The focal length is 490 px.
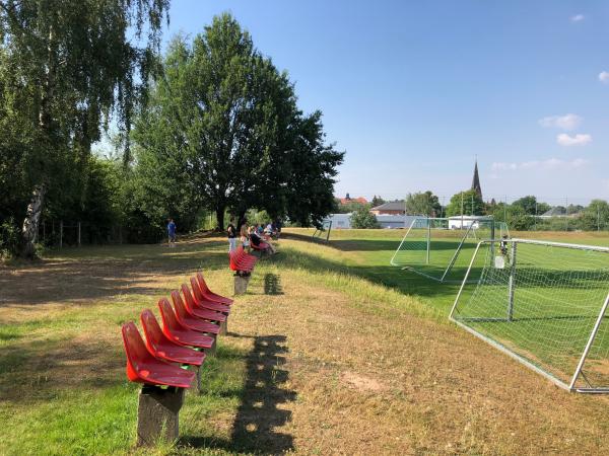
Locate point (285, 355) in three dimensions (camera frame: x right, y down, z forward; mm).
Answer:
(-226, 1532, 5867)

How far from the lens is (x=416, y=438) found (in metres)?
4.03

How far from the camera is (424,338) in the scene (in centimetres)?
748

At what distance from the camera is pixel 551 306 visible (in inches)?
512

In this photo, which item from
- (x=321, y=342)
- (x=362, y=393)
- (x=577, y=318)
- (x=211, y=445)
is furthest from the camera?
(x=577, y=318)

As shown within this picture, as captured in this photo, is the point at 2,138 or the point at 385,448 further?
the point at 2,138

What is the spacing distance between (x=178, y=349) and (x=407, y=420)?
84.0 inches

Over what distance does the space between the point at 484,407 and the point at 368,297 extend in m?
6.15

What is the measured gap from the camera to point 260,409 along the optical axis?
435cm

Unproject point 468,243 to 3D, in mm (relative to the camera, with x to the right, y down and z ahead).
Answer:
(14004, 1344, 41688)

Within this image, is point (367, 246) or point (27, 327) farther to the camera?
point (367, 246)

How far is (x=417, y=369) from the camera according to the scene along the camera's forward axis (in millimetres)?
5762

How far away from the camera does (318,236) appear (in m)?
46.6

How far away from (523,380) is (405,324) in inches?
94.8

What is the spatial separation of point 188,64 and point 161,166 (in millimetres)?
6914

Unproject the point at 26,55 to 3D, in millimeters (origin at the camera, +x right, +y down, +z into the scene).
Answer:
(-8649, -5392, 15203)

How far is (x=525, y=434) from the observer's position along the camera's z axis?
4.40m

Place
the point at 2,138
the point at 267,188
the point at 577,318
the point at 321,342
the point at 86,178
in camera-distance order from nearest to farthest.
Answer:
1. the point at 321,342
2. the point at 577,318
3. the point at 2,138
4. the point at 86,178
5. the point at 267,188

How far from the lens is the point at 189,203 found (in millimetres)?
32906

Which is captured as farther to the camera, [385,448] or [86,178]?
[86,178]

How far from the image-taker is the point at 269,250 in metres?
17.6

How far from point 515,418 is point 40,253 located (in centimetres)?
2078

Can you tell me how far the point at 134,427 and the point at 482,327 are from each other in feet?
26.2
